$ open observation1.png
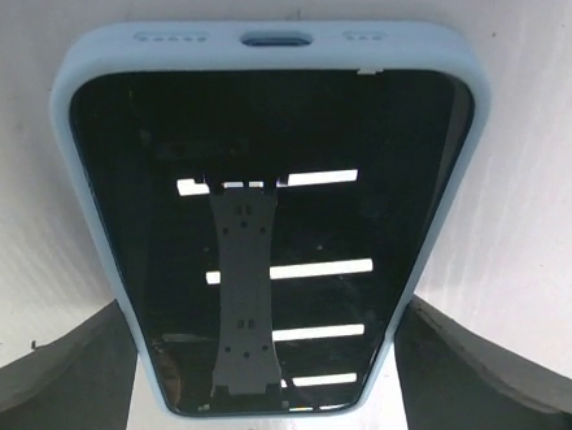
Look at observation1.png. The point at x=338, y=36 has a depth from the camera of 8.3 cm.
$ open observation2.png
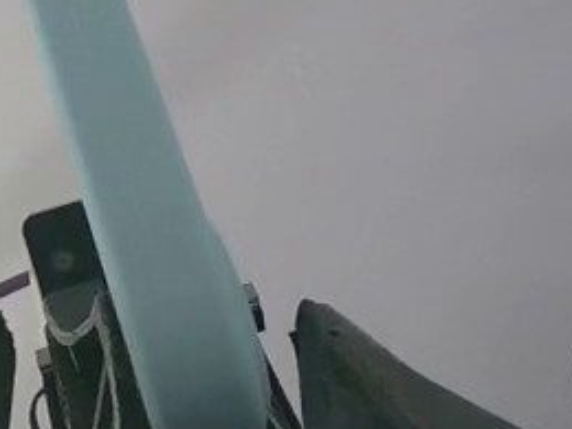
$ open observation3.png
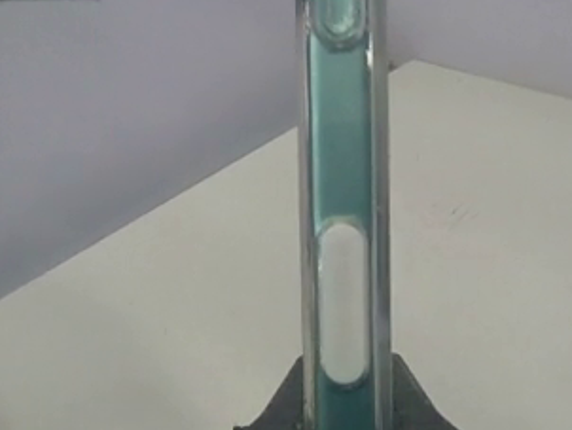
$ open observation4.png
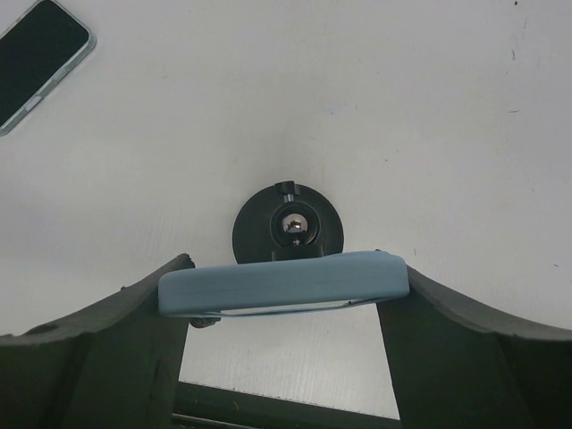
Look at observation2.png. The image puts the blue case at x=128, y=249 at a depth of 8.9 cm.
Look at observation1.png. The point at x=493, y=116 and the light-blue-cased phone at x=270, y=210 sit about 4.9 cm from each other.
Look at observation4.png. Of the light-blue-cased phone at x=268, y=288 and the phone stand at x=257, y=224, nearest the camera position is the light-blue-cased phone.
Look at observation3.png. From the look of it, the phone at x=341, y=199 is 8.8 cm from the camera.
